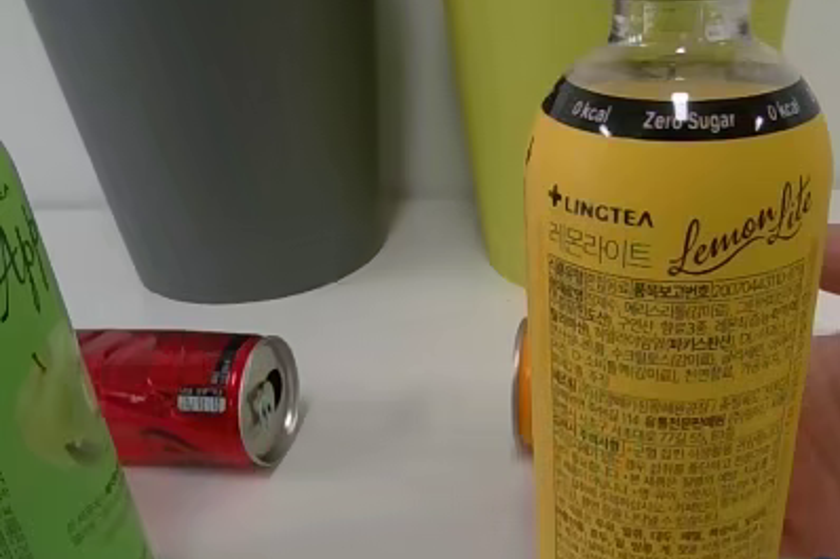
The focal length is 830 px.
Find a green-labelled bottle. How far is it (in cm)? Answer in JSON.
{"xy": [45, 456], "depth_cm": 21.2}
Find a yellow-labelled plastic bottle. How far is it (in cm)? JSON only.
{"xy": [674, 372], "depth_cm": 15.5}
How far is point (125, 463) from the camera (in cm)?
34.1
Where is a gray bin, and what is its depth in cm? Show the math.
Position in the image: (205, 58)
Endpoints: (58, 80), (376, 64)
Span in the image = sqrt((376 - 58)^2 + (80 - 64)^2) = 318 px
Physical span ≈ 16.7 cm
Distance from the camera = focal length * physical span / span in the image = 830 * 16.7 / 318 = 43.6 cm
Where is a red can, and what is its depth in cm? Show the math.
Position in the image: (184, 393)
Endpoints: (187, 467), (192, 332)
Span in the image = sqrt((192 - 187)^2 + (467 - 332)^2) = 135 px
Physical span ≈ 5.4 cm
Distance from the camera = focal length * physical span / span in the image = 830 * 5.4 / 135 = 33.2 cm
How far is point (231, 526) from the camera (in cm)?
31.2
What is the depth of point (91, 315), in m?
0.472
